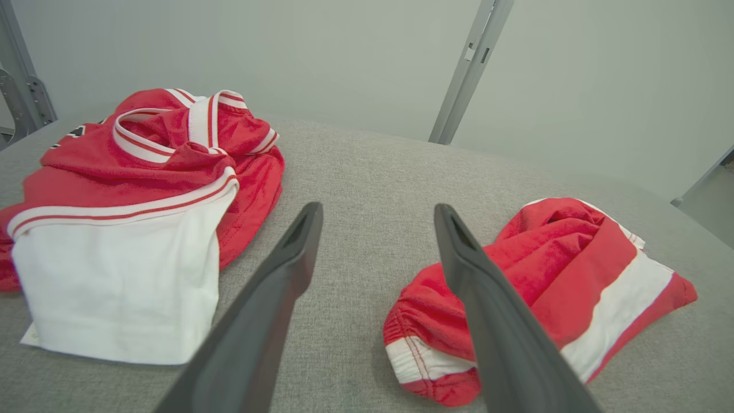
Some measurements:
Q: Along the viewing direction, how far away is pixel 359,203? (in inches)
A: Its depth is about 11.2 in.
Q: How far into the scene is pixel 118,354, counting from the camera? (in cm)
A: Looks like 13.7 cm.
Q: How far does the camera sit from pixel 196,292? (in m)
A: About 0.170 m from the camera.
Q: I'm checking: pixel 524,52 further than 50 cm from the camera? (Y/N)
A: Y.
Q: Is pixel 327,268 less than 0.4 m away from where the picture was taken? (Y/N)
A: Y.
